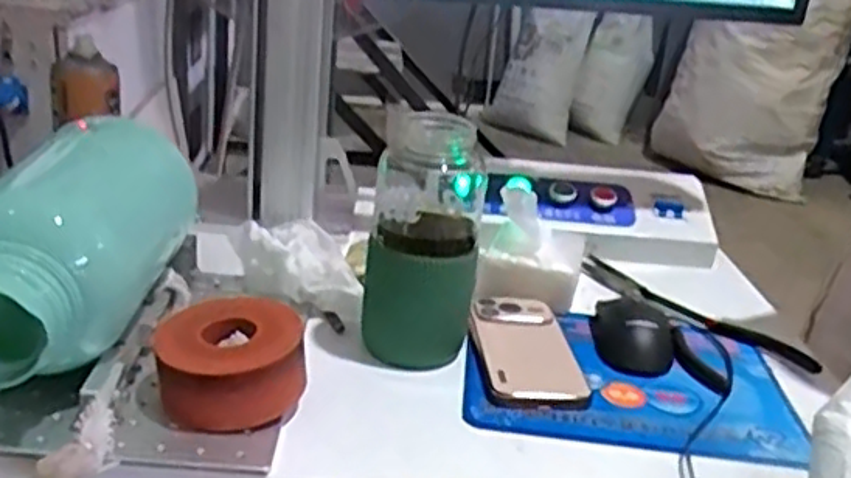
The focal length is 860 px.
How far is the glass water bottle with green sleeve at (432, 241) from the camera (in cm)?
68.2
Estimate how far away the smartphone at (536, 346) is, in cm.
69.8
